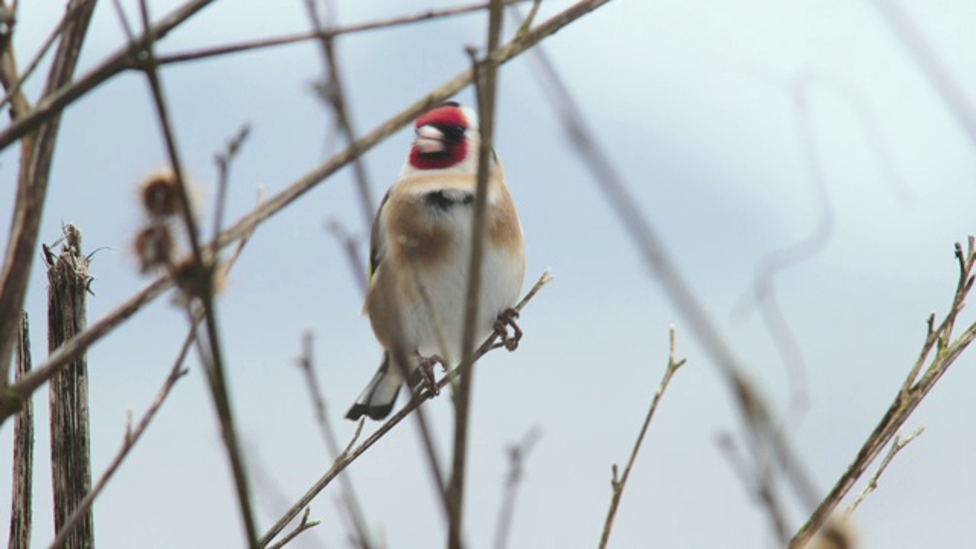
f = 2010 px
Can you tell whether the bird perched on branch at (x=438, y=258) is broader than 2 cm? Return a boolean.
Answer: True
